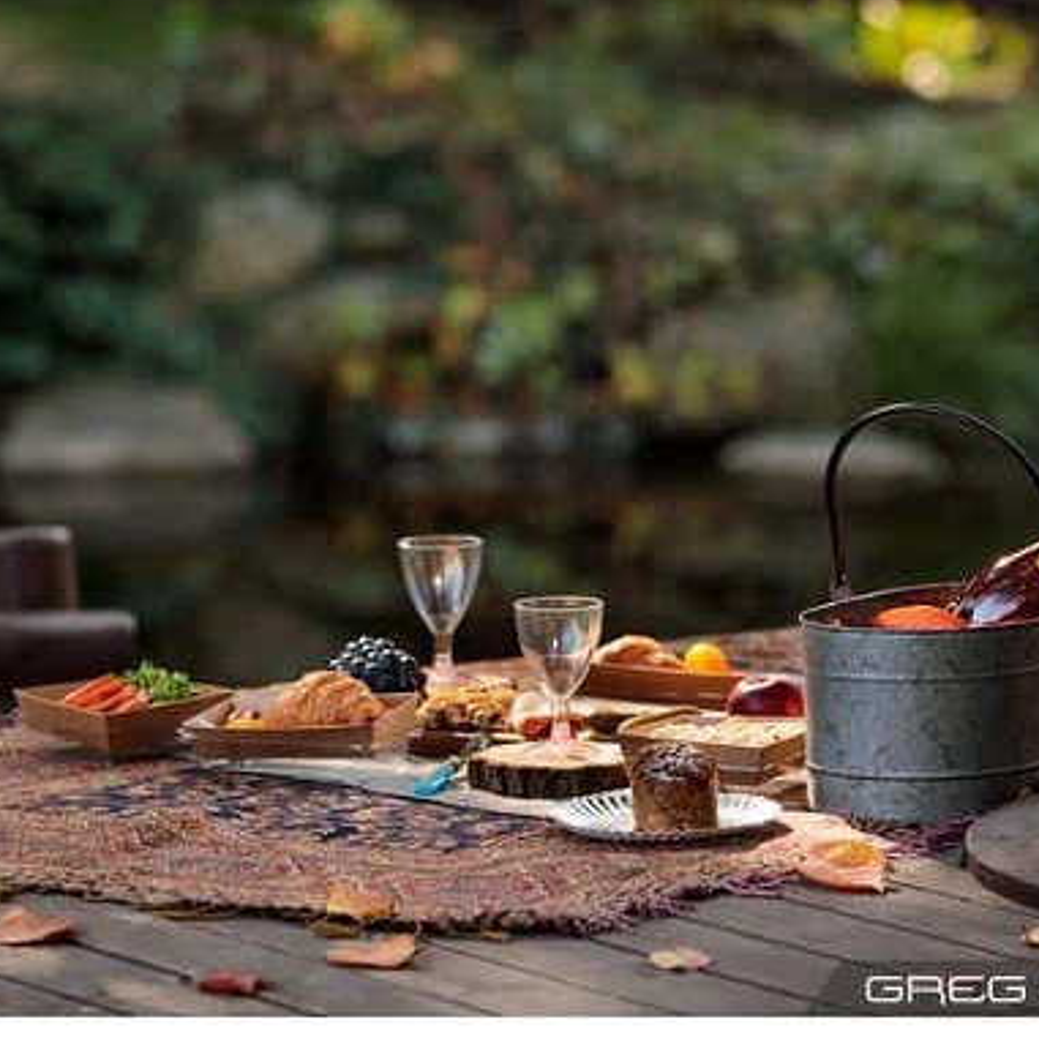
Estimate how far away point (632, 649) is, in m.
5.000
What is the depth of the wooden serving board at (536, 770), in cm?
436.3
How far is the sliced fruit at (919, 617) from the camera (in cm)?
426.2
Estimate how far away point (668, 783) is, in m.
4.125
